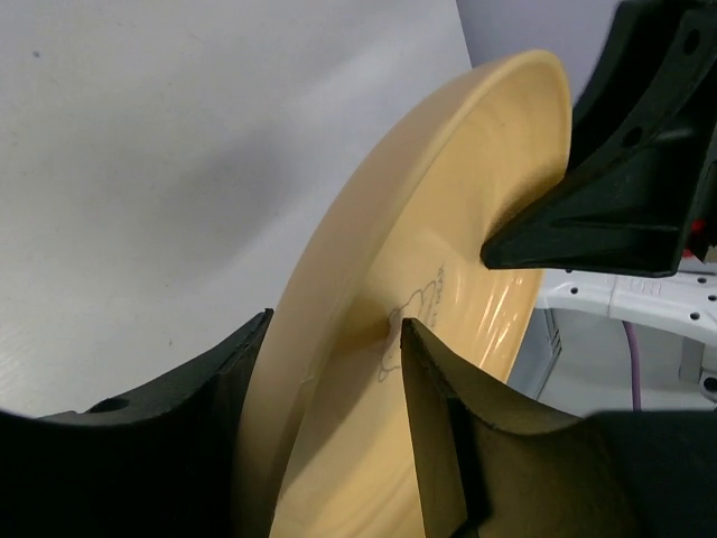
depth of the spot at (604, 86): 18.6 cm.
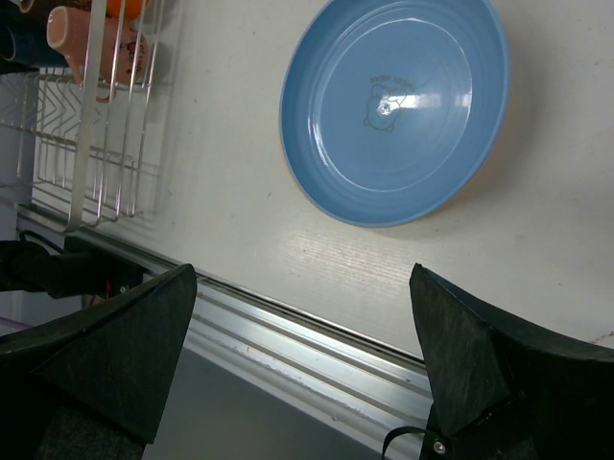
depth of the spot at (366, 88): 32.1 cm.
